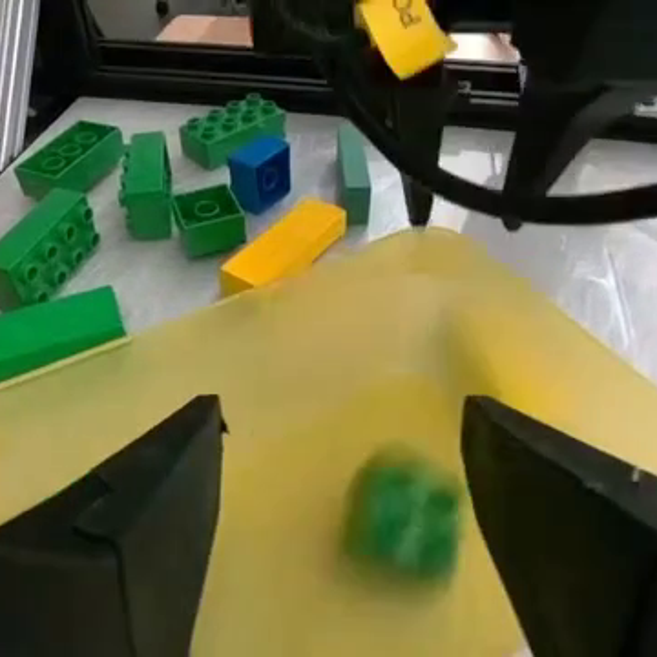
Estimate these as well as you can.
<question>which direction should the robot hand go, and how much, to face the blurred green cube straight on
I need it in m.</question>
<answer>0.028 metres right; 0.064 metres down.</answer>
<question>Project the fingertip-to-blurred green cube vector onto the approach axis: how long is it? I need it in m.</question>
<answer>0.056 metres.</answer>
